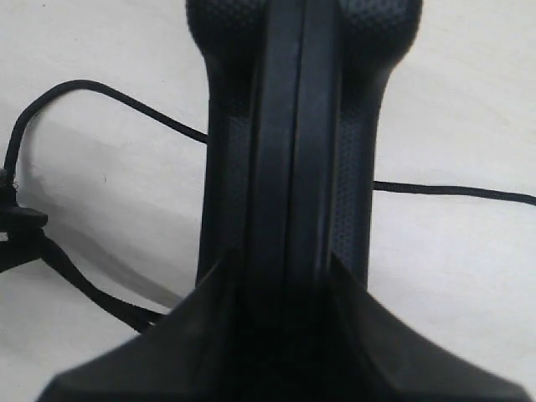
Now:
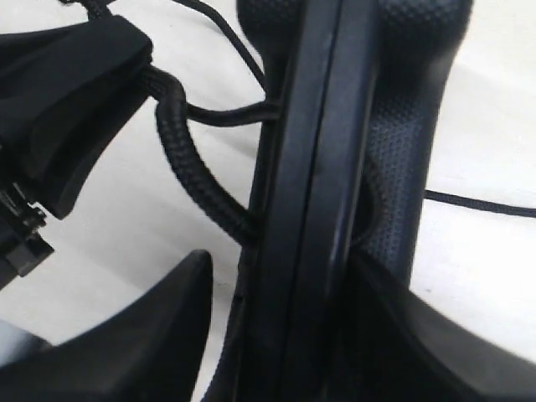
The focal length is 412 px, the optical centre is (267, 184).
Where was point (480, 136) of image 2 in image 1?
[394, 121]
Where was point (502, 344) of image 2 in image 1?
[436, 318]
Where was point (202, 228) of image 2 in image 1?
[133, 244]
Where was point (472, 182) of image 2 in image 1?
[392, 166]
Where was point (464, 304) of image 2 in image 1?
[397, 284]
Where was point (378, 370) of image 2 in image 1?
on the gripper
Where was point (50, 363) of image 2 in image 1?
on the gripper
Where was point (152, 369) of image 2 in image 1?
on the gripper
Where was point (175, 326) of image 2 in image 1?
on the gripper
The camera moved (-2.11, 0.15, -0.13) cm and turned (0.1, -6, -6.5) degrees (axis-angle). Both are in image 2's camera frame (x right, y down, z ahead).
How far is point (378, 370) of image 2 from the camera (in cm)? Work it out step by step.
Same point in image 1: it moves with the camera, so can't triangulate
Depth ≈ 8.8 cm
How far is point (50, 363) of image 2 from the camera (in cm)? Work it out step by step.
Same point in image 1: it moves with the camera, so can't triangulate
Depth ≈ 5.9 cm
